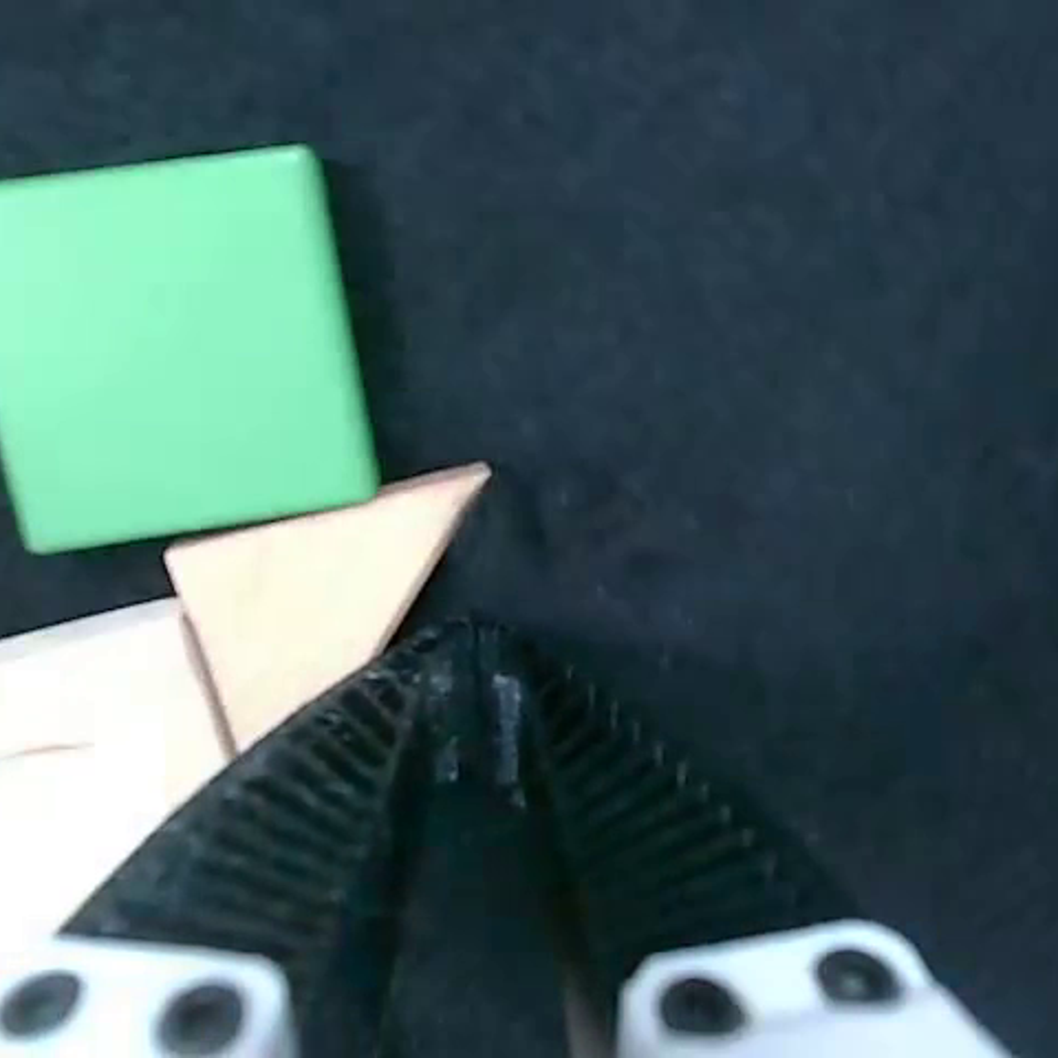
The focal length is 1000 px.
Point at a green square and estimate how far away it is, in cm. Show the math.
Location: (153, 309)
Endpoints: (122, 169), (190, 529)
Apparent size = sqrt((190 - 122)**2 + (529 - 169)**2) = 366 px
Actual size ~ 4.2 cm
Distance = focal length * actual size / apparent size = 1000 * 4.2 / 366 = 11.5 cm
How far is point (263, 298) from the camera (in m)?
0.116
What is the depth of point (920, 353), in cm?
13.4
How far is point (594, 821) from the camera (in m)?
0.095
